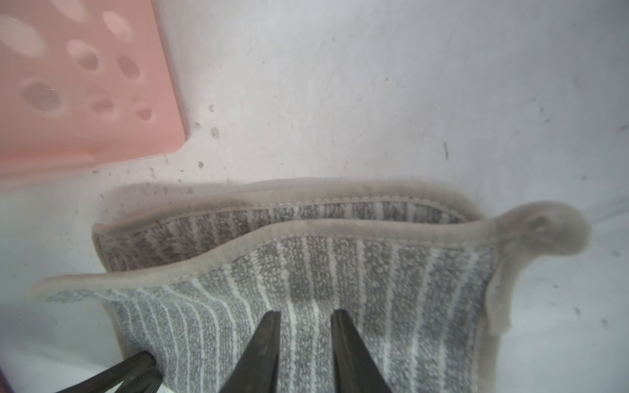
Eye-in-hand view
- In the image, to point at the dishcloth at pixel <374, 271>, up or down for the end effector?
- up
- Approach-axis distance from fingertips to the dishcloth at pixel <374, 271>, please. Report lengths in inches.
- 0.4 in
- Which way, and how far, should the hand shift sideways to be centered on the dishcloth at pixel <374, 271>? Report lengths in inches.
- 1.1 in right
